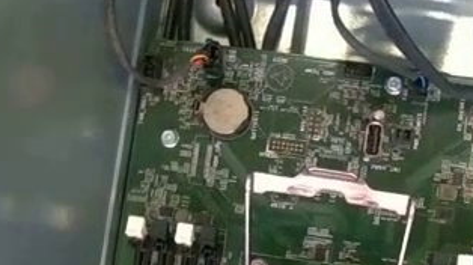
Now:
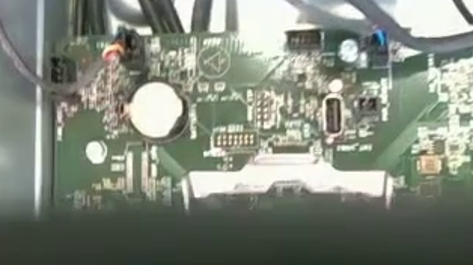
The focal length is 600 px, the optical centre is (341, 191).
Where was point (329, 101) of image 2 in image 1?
[371, 127]
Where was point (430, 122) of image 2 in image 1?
[453, 156]
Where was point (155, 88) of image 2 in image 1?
[228, 93]
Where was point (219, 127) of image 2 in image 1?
[275, 133]
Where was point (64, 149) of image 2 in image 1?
[142, 132]
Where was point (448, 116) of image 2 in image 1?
[469, 154]
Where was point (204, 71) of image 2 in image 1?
[269, 84]
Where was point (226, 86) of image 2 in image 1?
[286, 100]
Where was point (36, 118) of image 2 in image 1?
[126, 102]
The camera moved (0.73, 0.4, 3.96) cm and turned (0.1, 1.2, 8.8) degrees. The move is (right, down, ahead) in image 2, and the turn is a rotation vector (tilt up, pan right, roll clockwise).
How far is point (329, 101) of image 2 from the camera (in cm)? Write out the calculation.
Same point in image 1: (371, 127)
Lens distortion: small
With the camera's turn undone = (371, 127) rotated by (-0.1, -1.2, -8.8) degrees = (348, 125)
Shift in y = 125 - 101 = 24 px
Pixels from centre = 125 - 191 = -66 px
Depth = (focal length * move down - pixels from centre * move ahead) / shift = (600 * 0.4 - (-66) * 3.96) / 24 = (240 - (-261.36)) / 24 = 501.36 / 24 = 20.9 cm
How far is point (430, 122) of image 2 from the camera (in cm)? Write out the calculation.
Same point in image 1: (453, 156)
Lens distortion: small
With the camera's turn undone = (453, 156) rotated by (-0.1, -1.2, -8.8) degrees = (434, 141)
Shift in y = 141 - 122 = 19 px
Pixels from centre = 141 - 191 = -50 px
Depth = (focal length * move down - pixels from centre * move ahead) / shift = (600 * 0.4 - (-50) * 3.96) / 19 = (240 - (-198)) / 19 = 438 / 19 = 23.1 cm
